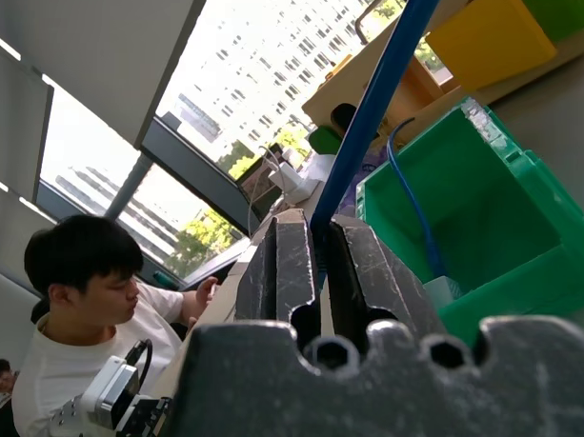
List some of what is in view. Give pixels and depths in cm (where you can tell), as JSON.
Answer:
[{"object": "person", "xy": [78, 311], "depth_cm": 75.8}, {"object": "bin", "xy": [503, 226]}]

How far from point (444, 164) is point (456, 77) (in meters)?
0.135

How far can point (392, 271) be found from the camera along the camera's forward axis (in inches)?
2.99

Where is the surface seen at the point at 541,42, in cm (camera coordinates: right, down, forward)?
(22.0, -15.6, 32.9)

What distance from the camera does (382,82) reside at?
7.8 centimetres

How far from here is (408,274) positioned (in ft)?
0.249

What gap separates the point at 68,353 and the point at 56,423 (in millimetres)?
256

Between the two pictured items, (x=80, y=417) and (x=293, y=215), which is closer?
(x=293, y=215)

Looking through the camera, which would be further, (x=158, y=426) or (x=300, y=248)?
(x=158, y=426)

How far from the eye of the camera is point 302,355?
2.50 inches

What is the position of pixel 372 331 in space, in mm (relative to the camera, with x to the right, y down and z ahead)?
(14, 19, 64)

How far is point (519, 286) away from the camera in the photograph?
198 mm

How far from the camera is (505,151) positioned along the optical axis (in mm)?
219

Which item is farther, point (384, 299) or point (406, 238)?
point (406, 238)

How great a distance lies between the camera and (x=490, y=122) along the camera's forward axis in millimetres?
257

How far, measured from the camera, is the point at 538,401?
0.051 metres

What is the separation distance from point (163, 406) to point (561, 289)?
0.382 m

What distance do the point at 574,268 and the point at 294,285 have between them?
180 mm
